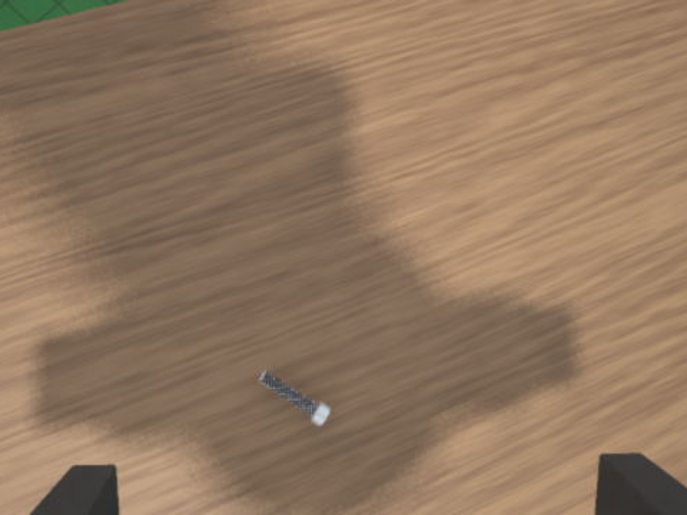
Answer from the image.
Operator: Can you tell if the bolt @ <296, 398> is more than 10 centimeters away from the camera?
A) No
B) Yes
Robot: B)
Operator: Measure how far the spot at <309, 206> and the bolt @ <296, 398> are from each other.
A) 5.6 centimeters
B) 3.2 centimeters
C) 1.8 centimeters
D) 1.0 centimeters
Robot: A)
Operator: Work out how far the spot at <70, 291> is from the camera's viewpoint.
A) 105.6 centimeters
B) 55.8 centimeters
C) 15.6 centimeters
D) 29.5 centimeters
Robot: C)
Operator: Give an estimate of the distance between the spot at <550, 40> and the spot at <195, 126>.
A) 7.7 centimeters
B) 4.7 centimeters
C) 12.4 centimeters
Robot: C)
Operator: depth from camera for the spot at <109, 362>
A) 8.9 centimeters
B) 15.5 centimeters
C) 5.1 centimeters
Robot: B)
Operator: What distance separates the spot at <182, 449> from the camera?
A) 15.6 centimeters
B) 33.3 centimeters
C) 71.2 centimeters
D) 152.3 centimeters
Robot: A)
